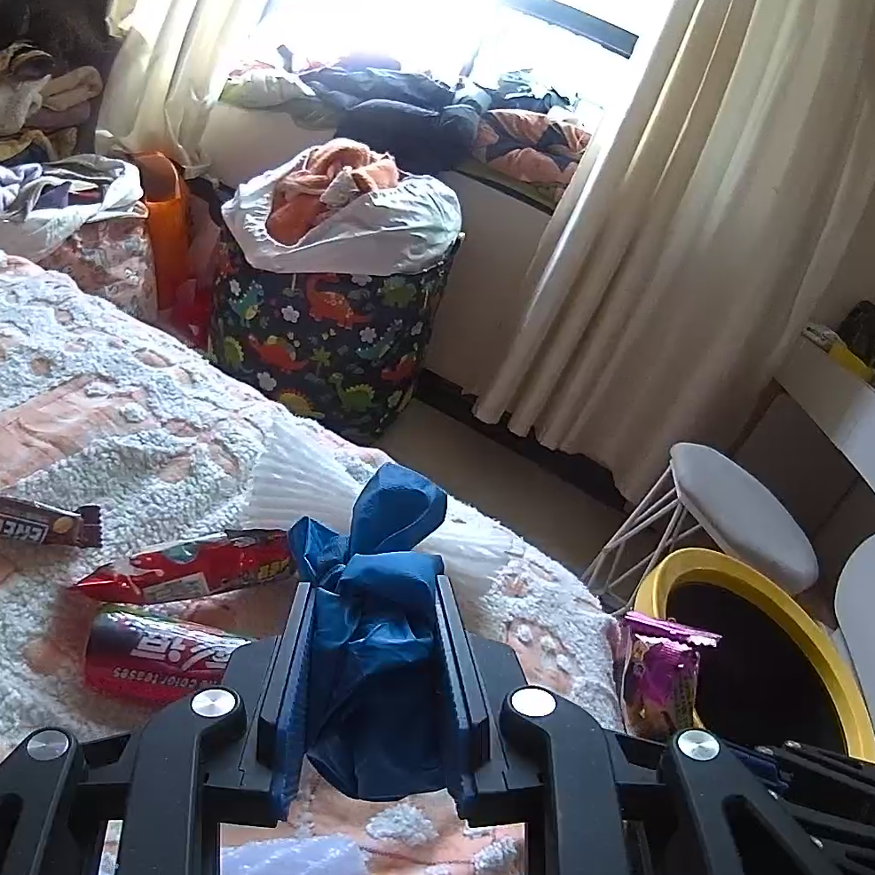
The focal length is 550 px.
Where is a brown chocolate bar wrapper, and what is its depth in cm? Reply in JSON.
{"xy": [12, 520], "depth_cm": 19.0}
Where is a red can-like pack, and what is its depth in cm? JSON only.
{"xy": [154, 662], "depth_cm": 17.1}
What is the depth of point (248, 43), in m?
1.36
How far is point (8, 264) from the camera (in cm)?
39.9
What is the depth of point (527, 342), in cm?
120.0
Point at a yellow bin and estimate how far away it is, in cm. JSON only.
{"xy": [793, 618], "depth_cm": 35.9}
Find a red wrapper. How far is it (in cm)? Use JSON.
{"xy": [190, 573], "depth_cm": 20.9}
